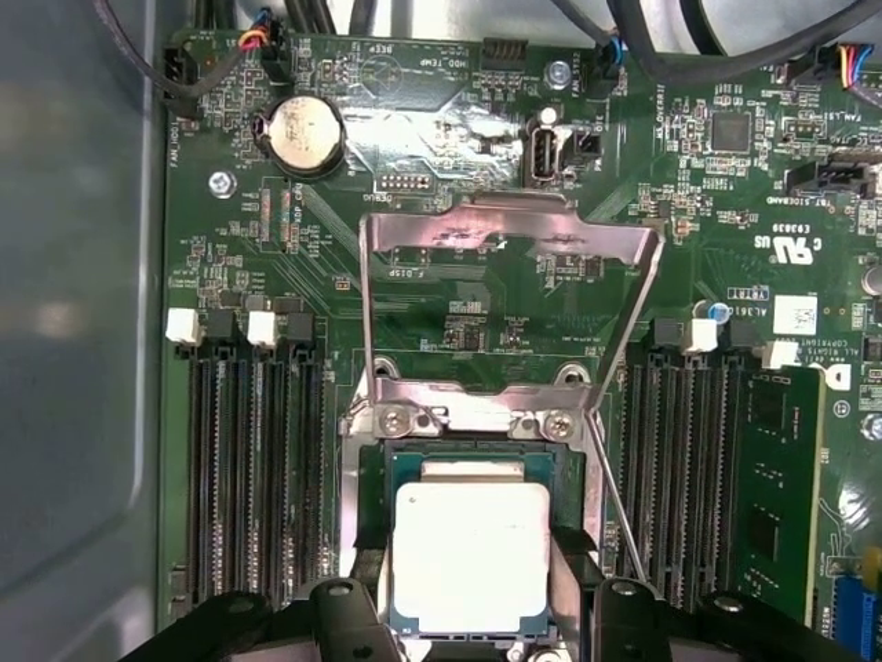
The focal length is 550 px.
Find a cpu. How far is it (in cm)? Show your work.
Pixel: (472, 553)
Opposite edges: (470, 483), (470, 632)
Size in the image = 632 - 483 = 149 px
True size ~ 4.4 cm
Distance = focal length * true size / size in the image = 550 * 4.4 / 149 = 16.2 cm
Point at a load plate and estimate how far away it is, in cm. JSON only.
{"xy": [503, 228], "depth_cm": 15.9}
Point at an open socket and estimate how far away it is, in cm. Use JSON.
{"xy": [476, 415], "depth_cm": 15.6}
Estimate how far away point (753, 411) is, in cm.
15.3
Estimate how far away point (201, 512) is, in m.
0.16
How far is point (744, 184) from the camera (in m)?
0.16
